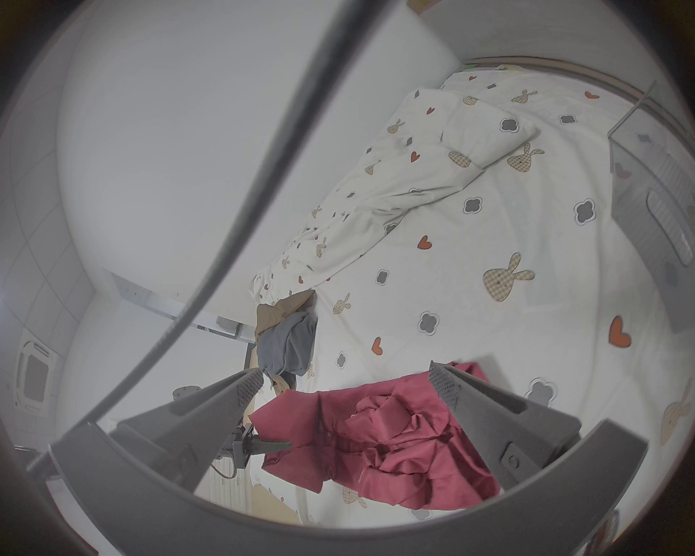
### Could you check which is nearer to the camera, the surface at (254, 311) or the surface at (437, 315)?
Going with the surface at (437, 315).

### The surface at (247, 116) further away than the surface at (199, 326)?
Nope

### Need depth of the surface at (361, 451) from the camera. In cm, please.
About 31.1cm from the camera.

### Please report the distance between the lens and the surface at (229, 267). In cm, please.
Its depth is about 140.0cm.

### How far away does the surface at (432, 164) sit from the point where this was shot in cm?
The depth is 39.3cm.

